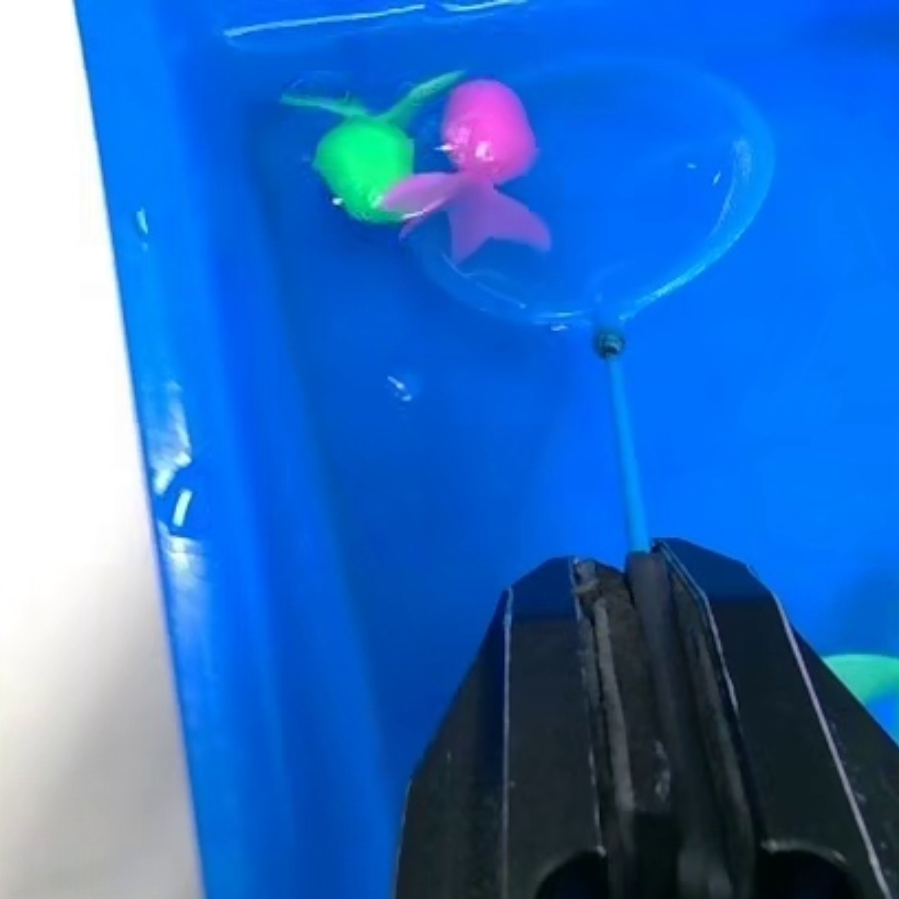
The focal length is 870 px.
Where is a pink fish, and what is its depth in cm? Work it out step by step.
Location: (488, 133)
Opposite edges: (447, 106), (470, 254)
Size in the image = sqrt((470 - 447)^2 + (254 - 106)^2) = 150 px
Actual size ≈ 2.8 cm
Depth = focal length * actual size / size in the image = 870 * 2.8 / 150 = 16.2 cm
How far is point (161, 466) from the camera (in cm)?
9.5
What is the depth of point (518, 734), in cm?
6.4
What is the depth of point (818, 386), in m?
0.173
